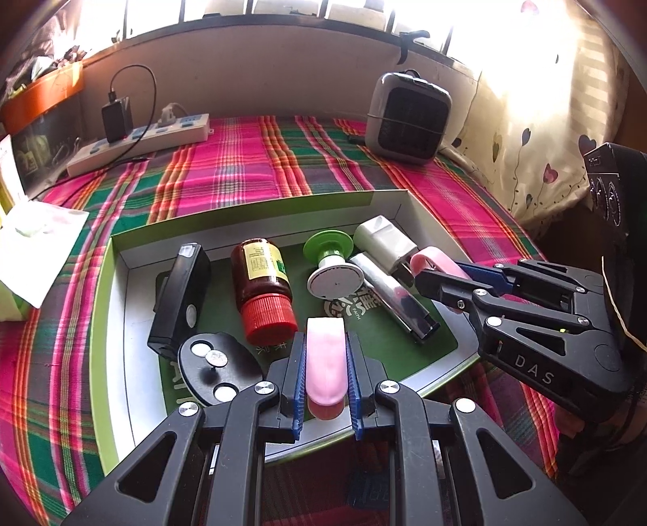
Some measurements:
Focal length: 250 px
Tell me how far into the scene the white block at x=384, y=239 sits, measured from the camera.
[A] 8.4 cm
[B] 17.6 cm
[B]
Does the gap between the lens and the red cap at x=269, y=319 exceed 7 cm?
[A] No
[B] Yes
[B]
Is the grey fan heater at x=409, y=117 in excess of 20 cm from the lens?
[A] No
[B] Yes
[B]
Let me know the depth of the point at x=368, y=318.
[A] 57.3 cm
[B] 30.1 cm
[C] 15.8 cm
[C]
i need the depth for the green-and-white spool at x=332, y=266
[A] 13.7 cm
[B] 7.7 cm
[A]
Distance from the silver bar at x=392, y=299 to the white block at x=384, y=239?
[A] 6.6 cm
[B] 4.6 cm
[B]
